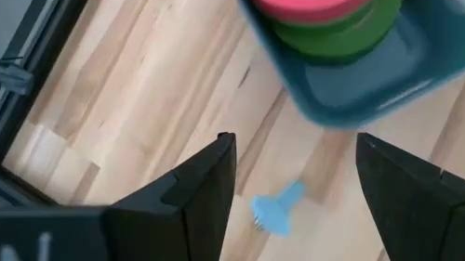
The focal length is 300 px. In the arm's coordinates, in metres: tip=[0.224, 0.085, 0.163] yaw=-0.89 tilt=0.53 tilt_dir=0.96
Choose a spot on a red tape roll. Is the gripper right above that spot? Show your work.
Red tape roll: at (319, 1)
Where the gripper would land: (313, 147)
Gap right in the picture ≈ 0.010 m
Gap up in the picture ≈ 0.099 m
Picture right, in the arm's axes = (cos(yaw), sin(yaw)) = (cos(-0.89), sin(-0.89)) = (0.629, -0.777)
Picture up, in the arm's axes = (-sin(yaw), cos(yaw)) = (0.777, 0.629)
Move = gap right · picture right + gap up · picture up = 0.010 · (0.629, -0.777) + 0.099 · (0.777, 0.629) = (0.083, 0.055) m
Target = tip + move = (0.224, 0.085) + (0.083, 0.055) = (0.307, 0.140) m
Length of the move = √(0.083² + 0.055²) = 0.100 m
Lined up (within 0.02 m)? 0.100 ≥ 0.02, so no
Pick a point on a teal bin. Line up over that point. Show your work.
Teal bin: at (439, 41)
Where the gripper would land: (313, 147)
Gap right in the picture ≈ 0.111 m
Gap up in the picture ≈ 0.089 m
Picture right, in the arm's axes = (cos(yaw), sin(yaw)) = (cos(-0.89), sin(-0.89)) = (0.629, -0.777)
Picture up, in the arm's axes = (-sin(yaw), cos(yaw)) = (0.777, 0.629)
Move = gap right · picture right + gap up · picture up = 0.111 · (0.629, -0.777) + 0.089 · (0.777, 0.629) = (0.139, -0.030) m
Target = tip + move = (0.224, 0.085) + (0.139, -0.030) = (0.363, 0.055) m
Length of the move = √(0.139² + (-0.030)²) = 0.142 m
Lined up before moving (within 0.02 m)? 0.142 ≥ 0.02, so no
